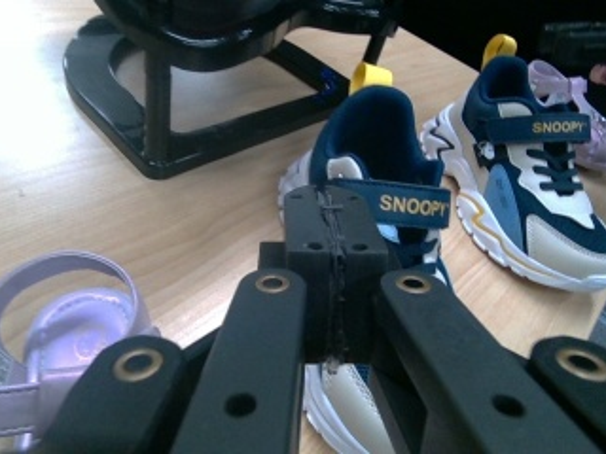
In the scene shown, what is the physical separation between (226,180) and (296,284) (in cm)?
24.9

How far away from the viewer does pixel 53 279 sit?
0.728ft

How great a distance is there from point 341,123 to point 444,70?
1.388 feet

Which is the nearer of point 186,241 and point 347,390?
point 347,390

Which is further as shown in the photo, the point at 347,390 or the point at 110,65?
the point at 110,65

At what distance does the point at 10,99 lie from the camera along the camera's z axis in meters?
0.314

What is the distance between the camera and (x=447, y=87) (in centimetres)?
55.5

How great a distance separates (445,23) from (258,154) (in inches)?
23.97

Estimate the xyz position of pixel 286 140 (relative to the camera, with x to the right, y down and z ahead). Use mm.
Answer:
(-15, -78, 371)

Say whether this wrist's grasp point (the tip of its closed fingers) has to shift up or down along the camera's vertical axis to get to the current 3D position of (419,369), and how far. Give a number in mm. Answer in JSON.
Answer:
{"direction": "down", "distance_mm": 26}

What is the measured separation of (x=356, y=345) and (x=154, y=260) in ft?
0.626

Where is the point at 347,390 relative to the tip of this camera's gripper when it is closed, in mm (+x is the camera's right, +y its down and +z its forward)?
(18, 78, 76)

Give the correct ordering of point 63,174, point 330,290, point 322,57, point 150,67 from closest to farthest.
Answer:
1. point 330,290
2. point 150,67
3. point 63,174
4. point 322,57

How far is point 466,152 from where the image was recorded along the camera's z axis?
0.365 m

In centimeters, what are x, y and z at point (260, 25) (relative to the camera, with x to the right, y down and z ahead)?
(-2.7, -12.9, 26.1)

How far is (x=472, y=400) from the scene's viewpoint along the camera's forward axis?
0.052 meters

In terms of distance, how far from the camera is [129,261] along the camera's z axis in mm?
243

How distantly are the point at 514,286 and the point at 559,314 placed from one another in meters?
0.036

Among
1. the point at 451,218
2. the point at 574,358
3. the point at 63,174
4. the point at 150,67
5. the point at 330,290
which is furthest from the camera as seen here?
the point at 451,218

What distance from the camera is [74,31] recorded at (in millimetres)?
409

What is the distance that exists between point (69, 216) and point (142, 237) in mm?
48

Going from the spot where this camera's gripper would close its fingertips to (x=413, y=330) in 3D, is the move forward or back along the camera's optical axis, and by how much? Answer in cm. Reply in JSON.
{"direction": "back", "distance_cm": 4.2}

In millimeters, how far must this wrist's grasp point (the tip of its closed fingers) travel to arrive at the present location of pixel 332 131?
151

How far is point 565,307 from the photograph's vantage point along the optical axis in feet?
1.030

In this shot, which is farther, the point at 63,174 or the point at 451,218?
the point at 451,218

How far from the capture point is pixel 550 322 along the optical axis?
11.77 inches

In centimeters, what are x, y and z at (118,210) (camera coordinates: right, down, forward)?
(-12.2, -1.1, 26.7)
